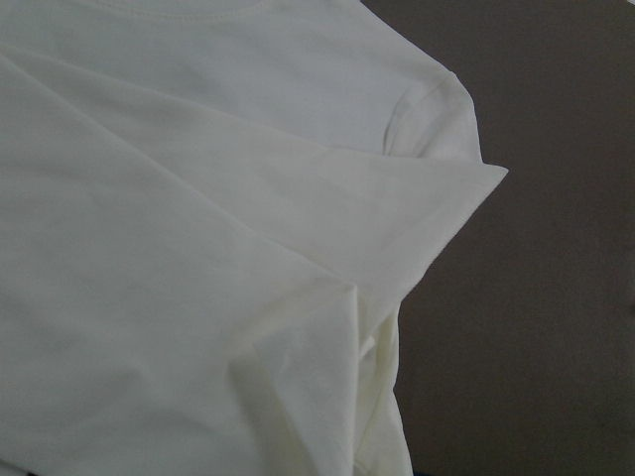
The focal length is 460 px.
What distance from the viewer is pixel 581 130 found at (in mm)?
321

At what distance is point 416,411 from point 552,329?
100mm

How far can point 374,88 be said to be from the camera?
27.2 cm

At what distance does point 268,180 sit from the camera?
0.231 m

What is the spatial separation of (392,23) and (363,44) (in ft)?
0.105

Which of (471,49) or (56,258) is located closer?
(56,258)

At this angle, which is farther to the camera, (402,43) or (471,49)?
(471,49)

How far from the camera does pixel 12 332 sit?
0.577 feet

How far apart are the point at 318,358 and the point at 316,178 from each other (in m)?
0.092

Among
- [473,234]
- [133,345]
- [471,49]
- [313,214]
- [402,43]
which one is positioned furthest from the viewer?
[471,49]

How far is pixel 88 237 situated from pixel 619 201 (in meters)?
0.325

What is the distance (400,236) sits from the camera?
22.3 centimetres

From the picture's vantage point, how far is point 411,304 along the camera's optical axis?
23.8cm

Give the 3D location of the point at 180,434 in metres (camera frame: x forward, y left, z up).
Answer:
(0.183, 0.055, -0.079)

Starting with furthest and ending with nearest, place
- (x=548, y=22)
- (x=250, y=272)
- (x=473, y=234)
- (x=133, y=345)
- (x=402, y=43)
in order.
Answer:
(x=548, y=22) > (x=402, y=43) > (x=473, y=234) > (x=250, y=272) > (x=133, y=345)

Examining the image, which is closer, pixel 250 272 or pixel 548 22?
pixel 250 272

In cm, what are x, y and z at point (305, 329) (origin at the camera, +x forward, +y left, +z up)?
(20.9, 0.6, -4.3)

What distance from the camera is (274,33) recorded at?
262 mm

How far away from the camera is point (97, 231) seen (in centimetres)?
19.7

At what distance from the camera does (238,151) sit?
0.759 feet

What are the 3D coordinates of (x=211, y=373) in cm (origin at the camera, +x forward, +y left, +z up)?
(19.4, 4.5, -5.8)

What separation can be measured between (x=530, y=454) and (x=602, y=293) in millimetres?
113

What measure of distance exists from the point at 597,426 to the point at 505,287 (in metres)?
0.090
